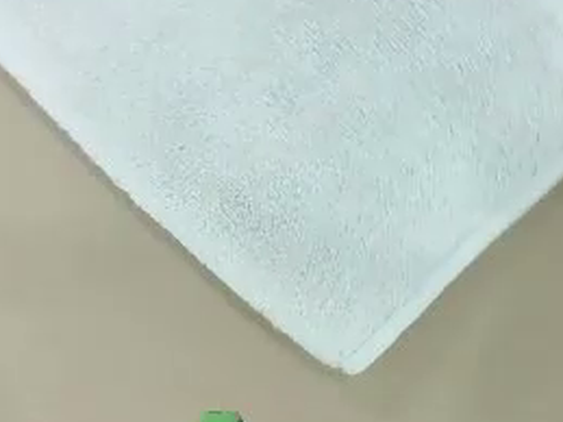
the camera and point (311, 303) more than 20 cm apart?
Yes.
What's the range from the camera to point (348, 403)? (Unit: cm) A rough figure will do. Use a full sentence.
In this image, the depth of point (348, 403) is roughly 29 cm.
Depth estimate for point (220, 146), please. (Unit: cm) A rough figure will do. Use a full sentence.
Point (220, 146) lies at roughly 28 cm from the camera.
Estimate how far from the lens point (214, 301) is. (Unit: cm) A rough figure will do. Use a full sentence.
From the lens, point (214, 301) is about 29 cm away.
